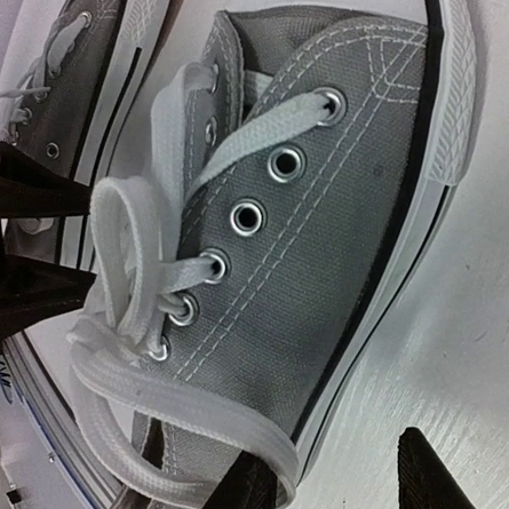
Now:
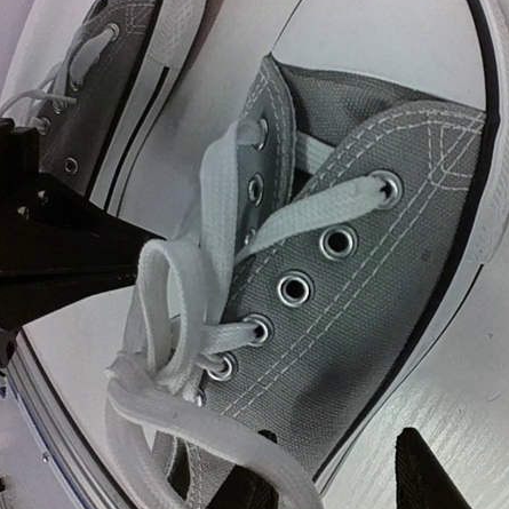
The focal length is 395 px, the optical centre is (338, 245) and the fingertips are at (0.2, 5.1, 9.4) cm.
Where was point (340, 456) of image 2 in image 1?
[320, 415]
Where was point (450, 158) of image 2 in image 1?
[392, 70]
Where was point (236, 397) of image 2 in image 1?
[199, 342]
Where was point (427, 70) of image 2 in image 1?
out of view
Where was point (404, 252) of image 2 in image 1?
[354, 167]
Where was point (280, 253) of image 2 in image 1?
[230, 181]
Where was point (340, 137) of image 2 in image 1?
[282, 64]
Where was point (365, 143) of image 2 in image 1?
[305, 63]
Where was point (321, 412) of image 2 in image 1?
[285, 350]
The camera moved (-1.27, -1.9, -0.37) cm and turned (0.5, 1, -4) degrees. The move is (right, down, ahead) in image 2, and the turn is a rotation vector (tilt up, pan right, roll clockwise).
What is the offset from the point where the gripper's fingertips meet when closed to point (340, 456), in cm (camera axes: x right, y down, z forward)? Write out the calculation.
Match in image 1: (320, 415)
Lens distortion: too large to triangulate
Estimated depth ≈ 14.5 cm
Right of the camera ≈ 0.1 cm
Down from the camera ≈ 8.6 cm
From the fingertips = (right, down, depth) - fingertips = (0.1, 8.6, 14.5) - (0.2, 5.1, 9.4) = (-0.1, 3.5, 5.1) cm
Would closing now pinch that exact spot? no
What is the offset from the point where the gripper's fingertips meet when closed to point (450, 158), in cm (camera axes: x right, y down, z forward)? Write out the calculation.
Match in image 1: (392, 70)
Lens distortion: too large to triangulate
Estimated depth ≈ 9.2 cm
Right of the camera = (x - centre x) · depth / focal length = (450 - 338) · 9.2 / 395 = 2.6 cm
Down from the camera = (y - centre y) · depth / focal length = (158 - 245) · 9.2 / 395 = -2.0 cm
From the fingertips = (right, down, depth) - fingertips = (2.6, -2.0, 9.2) - (0.2, 5.1, 9.4) = (2.4, -7.1, -0.2) cm
Would closing now pinch that exact spot? no
